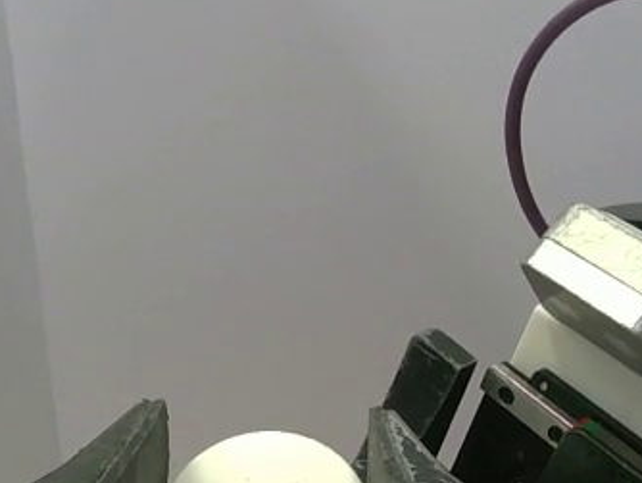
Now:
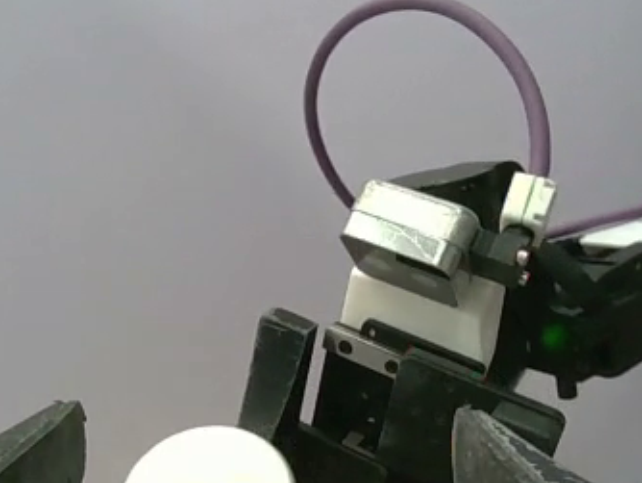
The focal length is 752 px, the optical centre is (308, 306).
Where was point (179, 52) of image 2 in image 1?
[349, 45]
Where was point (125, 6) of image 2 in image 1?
out of view
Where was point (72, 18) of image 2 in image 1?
out of view
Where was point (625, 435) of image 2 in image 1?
out of view
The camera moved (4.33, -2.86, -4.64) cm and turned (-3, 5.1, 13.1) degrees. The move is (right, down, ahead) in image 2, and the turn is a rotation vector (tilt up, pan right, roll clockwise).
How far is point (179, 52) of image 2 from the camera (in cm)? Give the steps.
In image 1: (349, 45)
Lens distortion: small
Corrected for the turn = (349, 45) rotated by (3, -5.1, -13.1) degrees = (217, 5)
Shift in y = 5 - 52 = -47 px
Pixels from centre = 5 - 306 = -301 px
Depth = (focal length · move down - pixels from centre · move ahead) / shift = (752 · (-2.86) - (-301) · (-4.64)) / (-47) = (-2150.72 - 1396.64) / (-47) = -3547.36 / (-47) = 75.5 cm
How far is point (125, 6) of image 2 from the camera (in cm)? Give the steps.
In image 1: out of view, so can't triangulate
Depth by eye ≈ 74.3 cm
